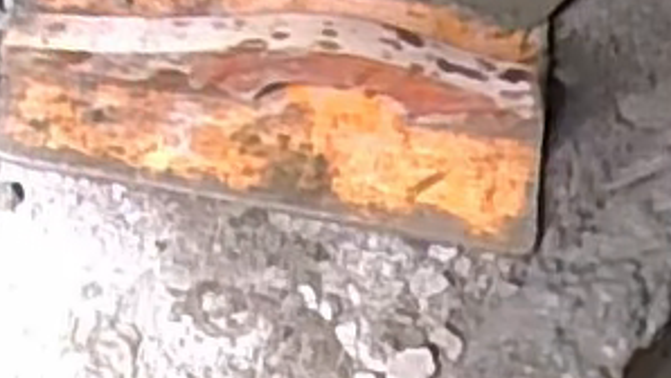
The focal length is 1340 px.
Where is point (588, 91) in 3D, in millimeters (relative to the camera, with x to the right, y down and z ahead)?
(134, -52, 711)

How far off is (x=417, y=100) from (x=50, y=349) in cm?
21.3

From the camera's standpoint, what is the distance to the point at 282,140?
0.665 m

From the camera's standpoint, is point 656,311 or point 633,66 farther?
point 633,66

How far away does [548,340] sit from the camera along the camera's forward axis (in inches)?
19.68

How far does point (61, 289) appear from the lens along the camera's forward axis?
2.100ft

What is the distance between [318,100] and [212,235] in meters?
0.087

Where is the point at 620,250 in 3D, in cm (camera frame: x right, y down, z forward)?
(11.3, 2.5, 52.8)

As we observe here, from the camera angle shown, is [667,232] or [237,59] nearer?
[667,232]

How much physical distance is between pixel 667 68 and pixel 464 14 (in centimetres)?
11.4

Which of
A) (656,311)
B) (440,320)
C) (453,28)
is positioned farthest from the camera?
(453,28)

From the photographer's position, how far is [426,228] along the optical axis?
25.47 inches

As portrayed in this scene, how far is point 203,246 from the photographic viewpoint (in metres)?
0.655

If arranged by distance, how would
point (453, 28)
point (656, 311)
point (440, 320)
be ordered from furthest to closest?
1. point (453, 28)
2. point (440, 320)
3. point (656, 311)

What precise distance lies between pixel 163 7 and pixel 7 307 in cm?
17.8

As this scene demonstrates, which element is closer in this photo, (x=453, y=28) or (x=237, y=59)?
(x=237, y=59)

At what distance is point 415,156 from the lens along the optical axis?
2.174 feet

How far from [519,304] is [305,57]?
0.609 feet

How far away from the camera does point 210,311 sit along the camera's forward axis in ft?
2.091

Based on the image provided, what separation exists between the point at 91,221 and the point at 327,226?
11.7 centimetres

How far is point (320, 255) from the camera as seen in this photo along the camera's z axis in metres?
0.652

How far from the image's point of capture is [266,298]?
0.643m

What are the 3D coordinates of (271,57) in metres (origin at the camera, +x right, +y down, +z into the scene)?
(-0.030, -0.062, 0.637)
